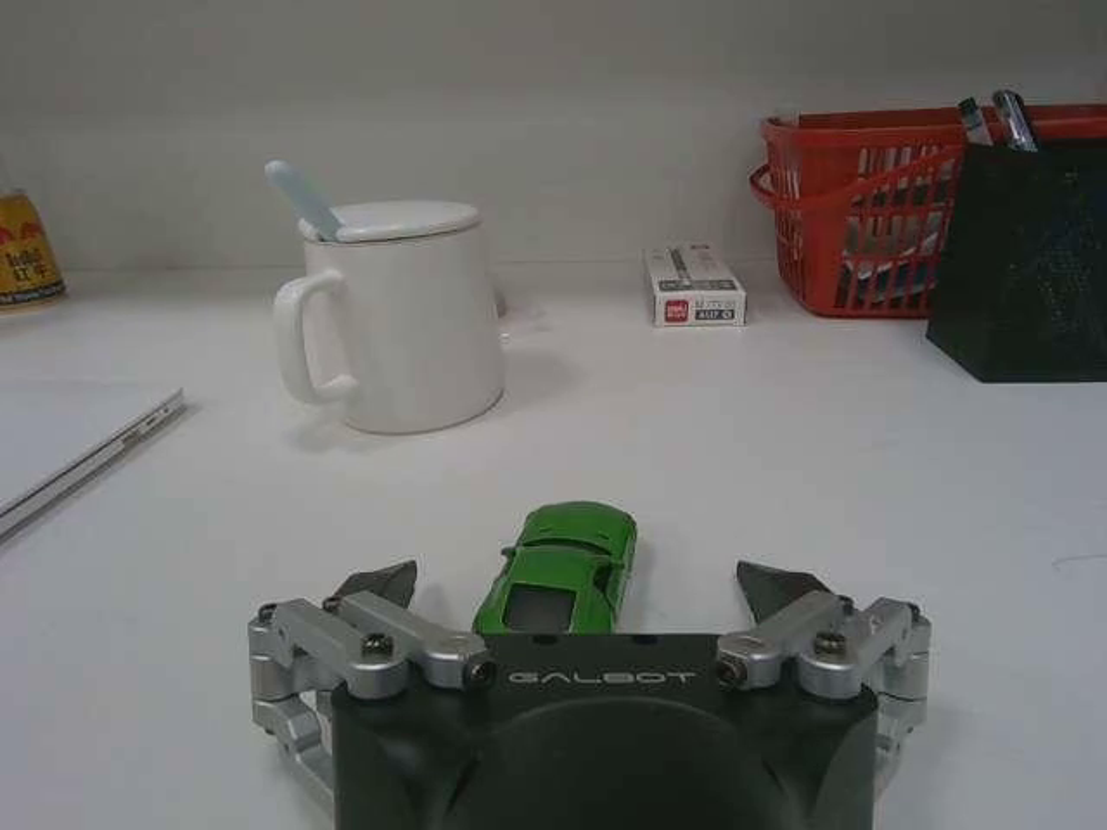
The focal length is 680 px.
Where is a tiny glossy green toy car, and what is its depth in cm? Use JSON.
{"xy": [563, 564], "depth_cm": 19.3}
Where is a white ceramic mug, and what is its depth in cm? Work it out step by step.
Pixel: (403, 315)
Edges: (277, 327), (493, 308)
Apparent size = sqrt((493 - 277)^2 + (327 - 308)^2) = 217 px
True size: about 9.9 cm
Depth = focal length * true size / apparent size = 680 * 9.9 / 217 = 31.0 cm
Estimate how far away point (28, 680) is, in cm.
19.4
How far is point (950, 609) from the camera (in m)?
0.201
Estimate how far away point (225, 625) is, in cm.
21.1
